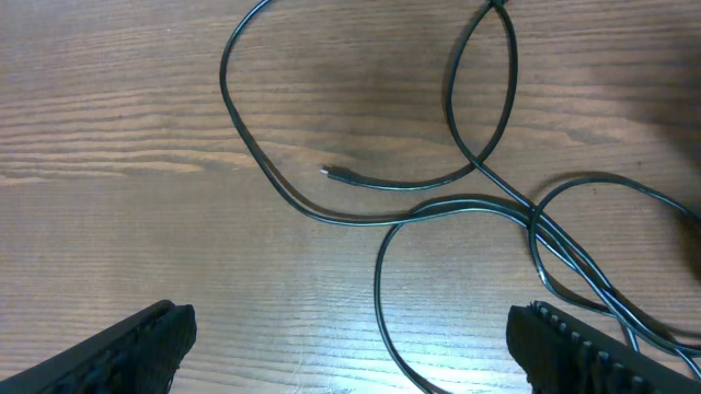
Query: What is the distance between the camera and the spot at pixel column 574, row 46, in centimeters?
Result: The depth is 28 cm.
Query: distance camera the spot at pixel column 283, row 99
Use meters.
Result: The spot at pixel column 283, row 99 sits about 0.31 m away.
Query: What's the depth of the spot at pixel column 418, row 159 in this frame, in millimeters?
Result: Estimated at 286 mm.
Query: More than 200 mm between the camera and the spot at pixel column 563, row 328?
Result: no
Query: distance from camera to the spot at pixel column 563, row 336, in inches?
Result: It's roughly 3 in from the lens.
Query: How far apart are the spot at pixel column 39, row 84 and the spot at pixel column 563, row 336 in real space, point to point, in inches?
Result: They're about 18 in apart.
